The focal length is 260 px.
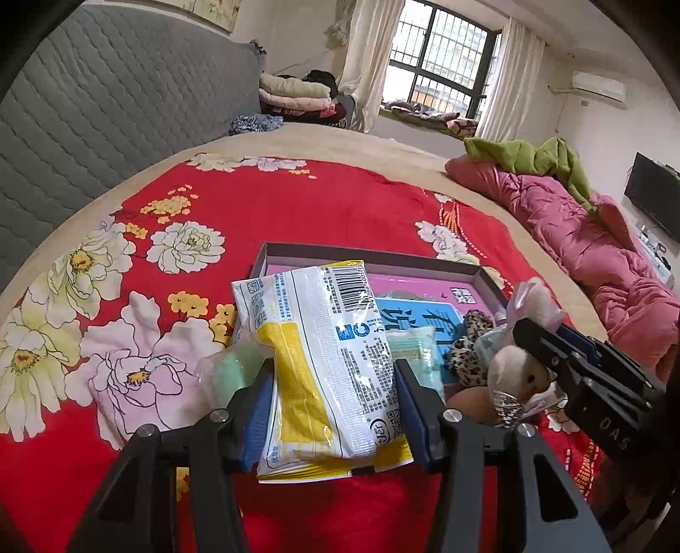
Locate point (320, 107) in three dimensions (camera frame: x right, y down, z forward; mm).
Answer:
(-109, -1259, 1397)

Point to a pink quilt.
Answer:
(604, 255)

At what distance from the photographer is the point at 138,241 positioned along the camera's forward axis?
25.6cm

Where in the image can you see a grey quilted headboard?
(119, 94)

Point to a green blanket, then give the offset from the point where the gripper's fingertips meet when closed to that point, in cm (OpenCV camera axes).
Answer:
[536,158], offset (82.2, -61.2, 59.5)

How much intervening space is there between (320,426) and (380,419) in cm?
2.5

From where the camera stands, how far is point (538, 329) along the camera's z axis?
12.3 cm

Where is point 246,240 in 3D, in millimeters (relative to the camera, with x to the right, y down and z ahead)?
(-117, -73, 316)

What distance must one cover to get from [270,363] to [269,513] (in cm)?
10.2

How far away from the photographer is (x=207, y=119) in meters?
0.758

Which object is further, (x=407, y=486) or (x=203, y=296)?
(x=203, y=296)

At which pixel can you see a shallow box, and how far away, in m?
(272, 255), 0.293 m

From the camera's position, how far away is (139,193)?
343 mm

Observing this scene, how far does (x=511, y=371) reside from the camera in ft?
0.460

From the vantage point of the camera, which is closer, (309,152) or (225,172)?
(225,172)

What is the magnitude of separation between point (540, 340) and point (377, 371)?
10.3 centimetres

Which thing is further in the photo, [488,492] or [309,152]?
[309,152]

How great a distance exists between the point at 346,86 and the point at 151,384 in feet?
8.794

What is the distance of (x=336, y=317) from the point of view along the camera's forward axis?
0.123 meters

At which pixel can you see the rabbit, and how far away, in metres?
[514,374], 0.139 metres

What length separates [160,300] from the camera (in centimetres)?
20.9

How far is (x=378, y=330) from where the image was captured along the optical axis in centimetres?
12.4
